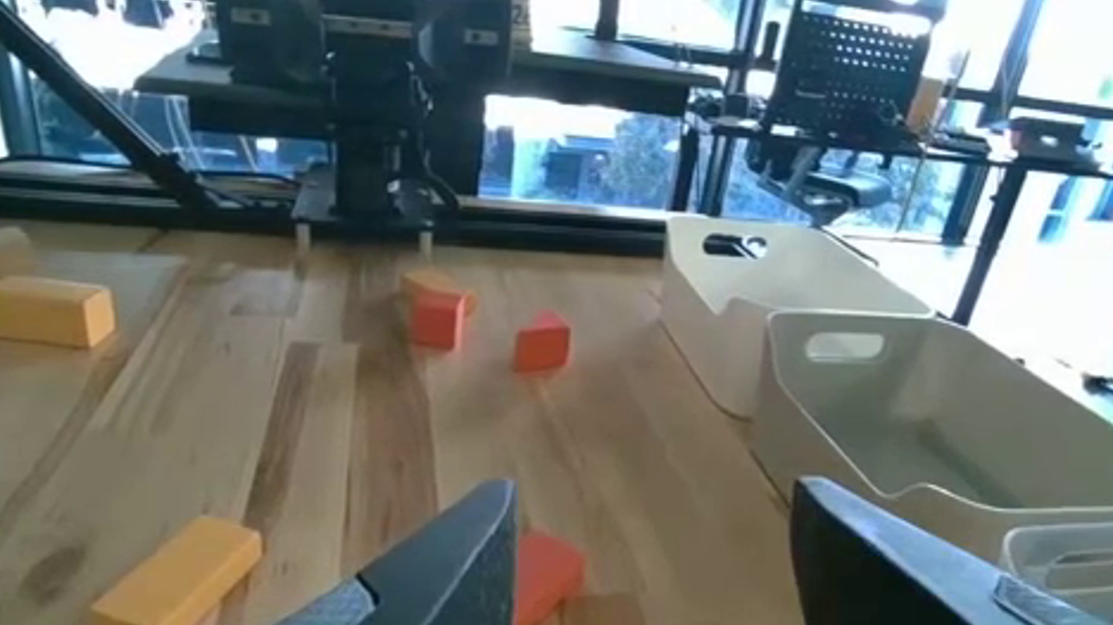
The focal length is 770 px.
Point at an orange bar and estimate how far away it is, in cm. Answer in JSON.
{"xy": [174, 583], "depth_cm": 28.9}
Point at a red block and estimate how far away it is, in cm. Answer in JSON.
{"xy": [536, 571], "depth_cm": 32.5}
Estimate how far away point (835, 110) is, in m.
2.504
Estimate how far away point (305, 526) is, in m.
0.351
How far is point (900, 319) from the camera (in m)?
0.474
